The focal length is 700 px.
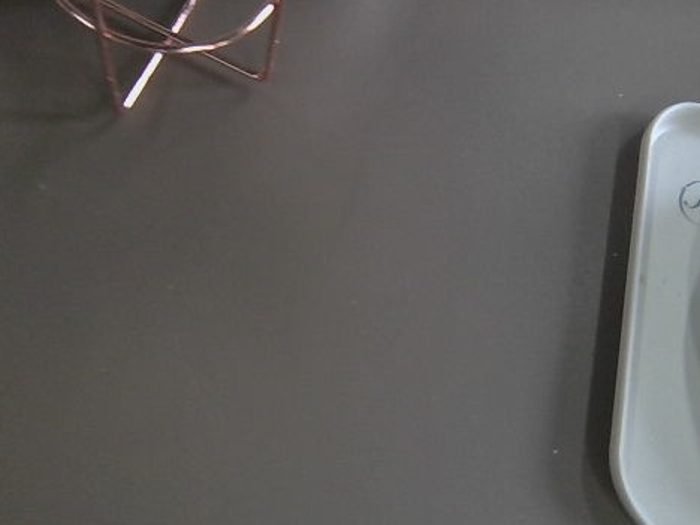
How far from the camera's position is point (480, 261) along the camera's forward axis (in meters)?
0.315

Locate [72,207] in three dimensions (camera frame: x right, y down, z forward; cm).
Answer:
(-10.9, -2.2, 28.1)

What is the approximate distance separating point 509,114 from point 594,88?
55mm

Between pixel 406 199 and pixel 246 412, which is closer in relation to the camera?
pixel 246 412

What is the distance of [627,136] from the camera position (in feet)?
1.159

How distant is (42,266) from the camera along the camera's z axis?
273 millimetres

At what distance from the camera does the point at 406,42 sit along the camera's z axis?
337 mm

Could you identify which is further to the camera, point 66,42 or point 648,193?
point 648,193

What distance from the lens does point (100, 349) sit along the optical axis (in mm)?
270

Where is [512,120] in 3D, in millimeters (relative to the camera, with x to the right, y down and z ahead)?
(80, -70, 340)

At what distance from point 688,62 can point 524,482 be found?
251mm

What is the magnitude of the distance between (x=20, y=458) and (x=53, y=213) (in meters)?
0.092

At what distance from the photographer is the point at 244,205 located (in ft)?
0.975

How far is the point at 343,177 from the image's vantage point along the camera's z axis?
311mm

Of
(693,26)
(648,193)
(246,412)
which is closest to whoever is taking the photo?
(246,412)

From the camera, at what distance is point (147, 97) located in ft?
0.984

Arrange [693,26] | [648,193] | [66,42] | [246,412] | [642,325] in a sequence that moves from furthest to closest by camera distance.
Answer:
[693,26], [648,193], [642,325], [66,42], [246,412]

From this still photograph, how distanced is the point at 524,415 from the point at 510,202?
99 mm

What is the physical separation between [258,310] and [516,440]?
123mm

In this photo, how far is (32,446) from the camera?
25.6cm

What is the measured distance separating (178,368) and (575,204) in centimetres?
19.9

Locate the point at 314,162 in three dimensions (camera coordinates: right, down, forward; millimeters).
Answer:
(-15, -44, 310)

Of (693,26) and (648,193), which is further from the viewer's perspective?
(693,26)
